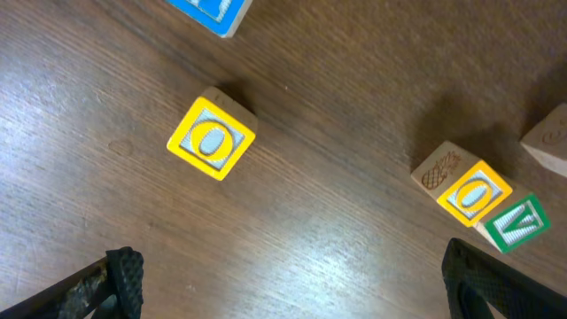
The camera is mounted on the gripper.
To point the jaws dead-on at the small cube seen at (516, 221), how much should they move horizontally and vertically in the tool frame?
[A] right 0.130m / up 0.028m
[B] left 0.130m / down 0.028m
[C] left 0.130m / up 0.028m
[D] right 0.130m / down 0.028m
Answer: D
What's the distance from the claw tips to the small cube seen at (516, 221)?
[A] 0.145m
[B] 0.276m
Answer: A
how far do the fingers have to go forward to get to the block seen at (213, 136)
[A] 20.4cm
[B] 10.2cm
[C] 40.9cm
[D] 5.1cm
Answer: D
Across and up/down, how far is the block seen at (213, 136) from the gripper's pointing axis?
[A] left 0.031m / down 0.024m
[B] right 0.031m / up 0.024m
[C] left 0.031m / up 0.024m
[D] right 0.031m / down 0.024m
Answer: C
